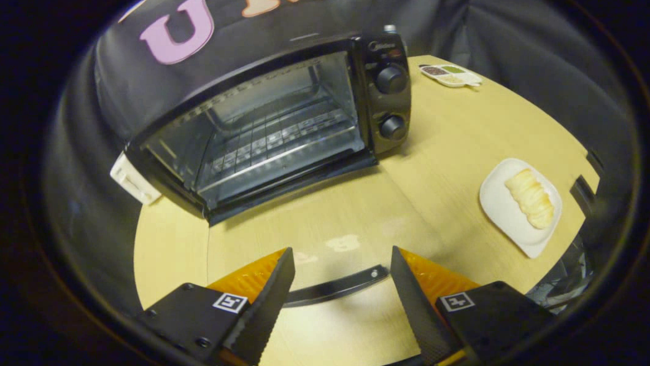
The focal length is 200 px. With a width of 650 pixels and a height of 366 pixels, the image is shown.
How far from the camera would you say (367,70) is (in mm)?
167

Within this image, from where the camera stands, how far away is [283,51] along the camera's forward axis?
0.146 meters

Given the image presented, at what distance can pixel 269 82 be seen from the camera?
1.165 feet

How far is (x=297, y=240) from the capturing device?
0.240 meters

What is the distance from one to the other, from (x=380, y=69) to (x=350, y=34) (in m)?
0.054

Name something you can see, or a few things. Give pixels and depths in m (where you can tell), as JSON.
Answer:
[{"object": "food", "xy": [530, 197]}, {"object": "small tray", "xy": [452, 75], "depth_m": 0.405}, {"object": "white plate", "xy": [502, 205], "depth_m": 0.182}, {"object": "white block", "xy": [132, 180]}, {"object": "door", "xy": [334, 284], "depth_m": 0.181}, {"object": "table", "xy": [429, 182], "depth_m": 0.248}]

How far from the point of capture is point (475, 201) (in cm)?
20.4

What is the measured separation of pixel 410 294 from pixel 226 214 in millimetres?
262

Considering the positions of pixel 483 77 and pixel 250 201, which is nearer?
pixel 250 201

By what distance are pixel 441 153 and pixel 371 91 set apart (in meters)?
0.172

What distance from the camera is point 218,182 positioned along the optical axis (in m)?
0.266

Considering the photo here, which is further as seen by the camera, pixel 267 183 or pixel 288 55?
pixel 267 183

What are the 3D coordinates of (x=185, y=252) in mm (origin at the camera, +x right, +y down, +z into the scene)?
(-248, 139, 266)

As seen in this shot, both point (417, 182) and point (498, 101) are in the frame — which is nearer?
point (417, 182)

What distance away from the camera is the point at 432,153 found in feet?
0.926

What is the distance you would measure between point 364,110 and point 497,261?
25.4 centimetres

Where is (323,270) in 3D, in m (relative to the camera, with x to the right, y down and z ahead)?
(-0.004, 0.110, 0.203)

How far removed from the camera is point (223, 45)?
442 mm
